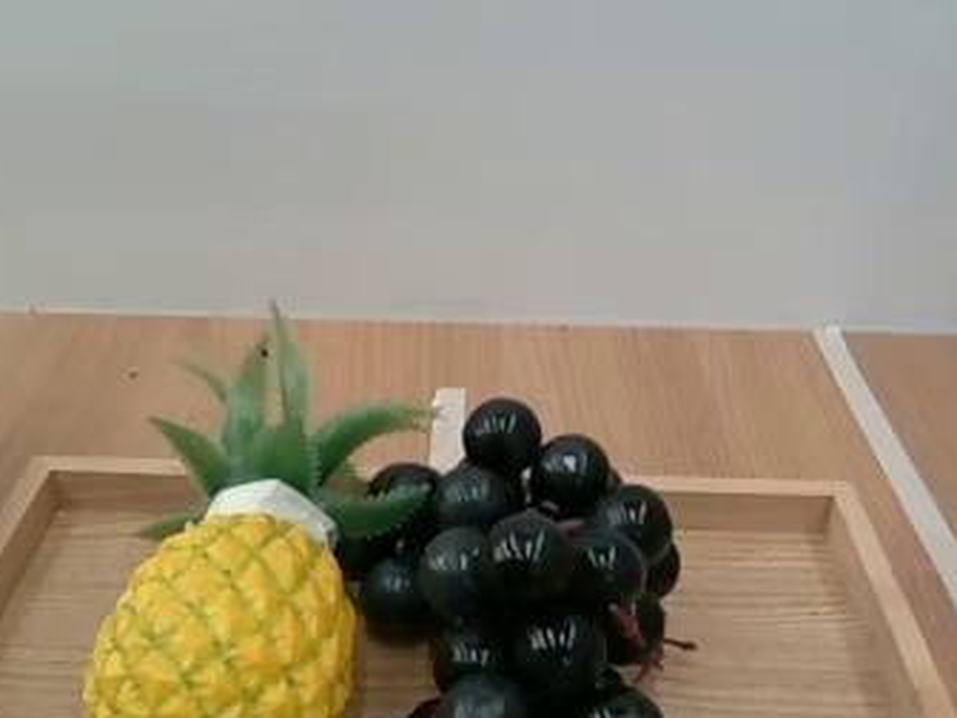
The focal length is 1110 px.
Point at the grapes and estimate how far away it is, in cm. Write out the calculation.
Position in the image: (528, 576)
Edges: (487, 538), (567, 582)
Span in pixels = sqrt((567 - 487)**2 + (582 - 538)**2) = 91 px
Actual span ~ 2.0 cm
Depth = focal length * actual span / span in pixels = 1110 * 2.0 / 91 = 24.4 cm
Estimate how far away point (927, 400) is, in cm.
44.1
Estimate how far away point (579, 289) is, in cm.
48.0
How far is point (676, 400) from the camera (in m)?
0.438
